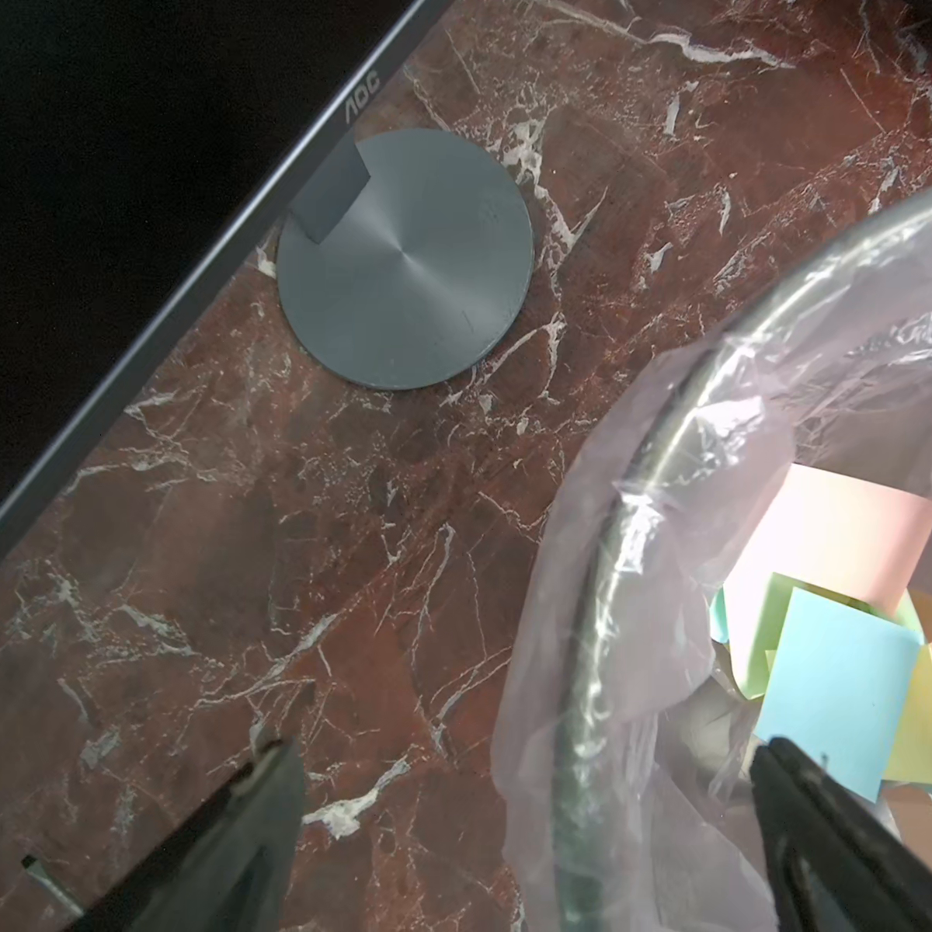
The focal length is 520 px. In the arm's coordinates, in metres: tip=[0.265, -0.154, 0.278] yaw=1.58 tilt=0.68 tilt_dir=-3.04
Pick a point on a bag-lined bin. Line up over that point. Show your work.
Bag-lined bin: at (589, 645)
Where the gripper would land: (526, 757)
Error right in the image ≈ 0.011 m
Error up in the image ≈ 0.019 m
Image right, in the arm's axes = (cos(yaw), sin(yaw)) = (cos(1.58), sin(1.58)) = (-0.009, 1.000)
Image up, in the arm's axes = (-sin(yaw), cos(yaw)) = (-1.000, -0.009)
Move = error right * image right + error up * image up = 0.011 * (-0.009, 1.000) + 0.019 * (-1.000, -0.009) = (-0.019, 0.011) m
New position = tip + move = (0.265, -0.154) + (-0.019, 0.011) = (0.246, -0.143) m
Length of the move = sqrt((-0.019)^2 + 0.011^2) = 0.022 m
Already lined up (within 0.02 m)? 0.022 >= 0.02, so no
